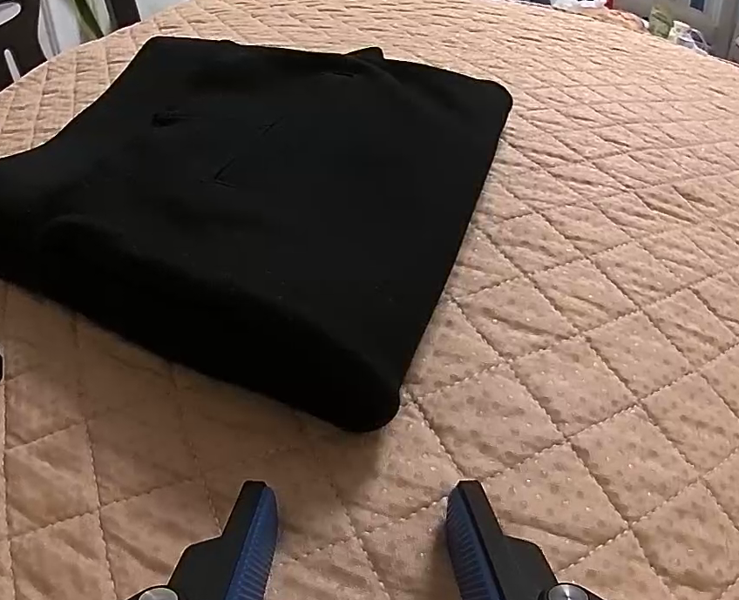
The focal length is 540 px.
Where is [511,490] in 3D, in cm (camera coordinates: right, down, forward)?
(3.5, 4.6, 12.3)

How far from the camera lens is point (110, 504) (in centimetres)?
11.8

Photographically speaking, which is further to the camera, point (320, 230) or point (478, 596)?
point (320, 230)

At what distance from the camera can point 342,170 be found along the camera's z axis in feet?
0.584

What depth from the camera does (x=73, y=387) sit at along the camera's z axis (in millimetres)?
146

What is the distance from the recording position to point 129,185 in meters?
0.177

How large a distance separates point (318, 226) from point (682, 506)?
0.128 m

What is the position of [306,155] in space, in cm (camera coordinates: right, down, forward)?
(-2.2, -5.1, 18.4)

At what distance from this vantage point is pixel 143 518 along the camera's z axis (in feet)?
0.382

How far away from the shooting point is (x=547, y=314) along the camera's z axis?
167 millimetres

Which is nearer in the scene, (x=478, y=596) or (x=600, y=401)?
(x=478, y=596)

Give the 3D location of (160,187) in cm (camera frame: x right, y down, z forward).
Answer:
(-7.1, -4.0, 17.3)

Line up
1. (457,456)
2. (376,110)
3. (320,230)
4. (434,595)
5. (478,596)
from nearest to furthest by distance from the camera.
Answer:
1. (478,596)
2. (434,595)
3. (457,456)
4. (320,230)
5. (376,110)

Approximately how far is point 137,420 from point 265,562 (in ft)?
0.198

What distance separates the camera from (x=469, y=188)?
18.1 cm

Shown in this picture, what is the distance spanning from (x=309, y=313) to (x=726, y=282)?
0.555 ft

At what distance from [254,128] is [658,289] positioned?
0.544 ft

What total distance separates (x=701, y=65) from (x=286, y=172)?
0.492m

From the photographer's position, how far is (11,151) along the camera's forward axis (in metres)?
0.282

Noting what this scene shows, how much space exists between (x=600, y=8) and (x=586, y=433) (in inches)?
69.72

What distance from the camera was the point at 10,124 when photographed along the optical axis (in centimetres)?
31.9

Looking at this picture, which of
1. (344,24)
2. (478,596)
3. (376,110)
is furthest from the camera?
(344,24)

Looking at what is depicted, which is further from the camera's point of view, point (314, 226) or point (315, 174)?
point (315, 174)
